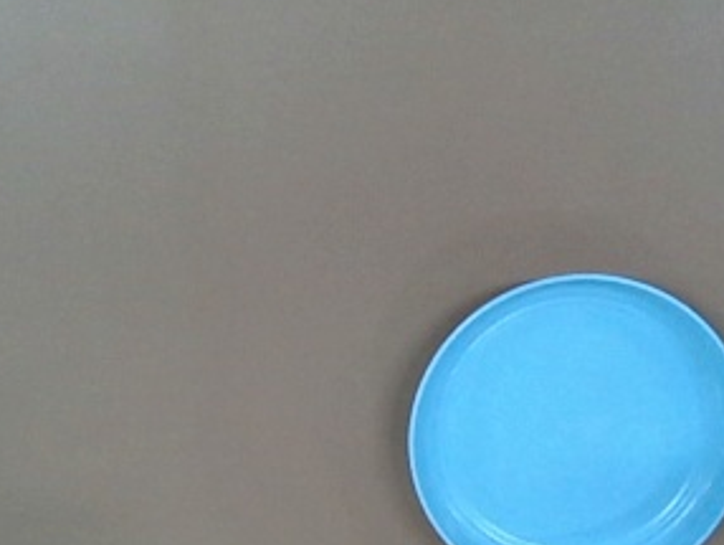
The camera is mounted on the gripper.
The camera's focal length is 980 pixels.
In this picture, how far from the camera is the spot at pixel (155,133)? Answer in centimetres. 56.9 cm
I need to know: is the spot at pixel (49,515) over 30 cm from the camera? Yes
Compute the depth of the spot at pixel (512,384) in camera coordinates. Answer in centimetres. 57.3 cm
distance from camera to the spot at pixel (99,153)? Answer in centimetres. 57.3 cm
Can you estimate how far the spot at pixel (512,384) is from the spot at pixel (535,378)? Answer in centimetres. 1.4 cm
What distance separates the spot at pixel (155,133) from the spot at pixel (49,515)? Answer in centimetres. 24.6 cm
